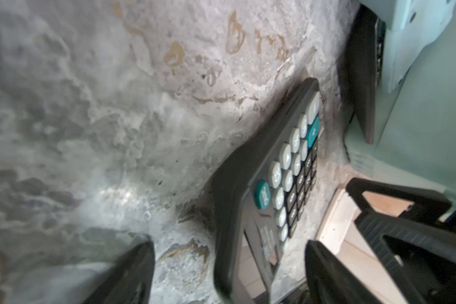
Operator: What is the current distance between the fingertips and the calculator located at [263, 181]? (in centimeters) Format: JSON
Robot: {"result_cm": 3.4}
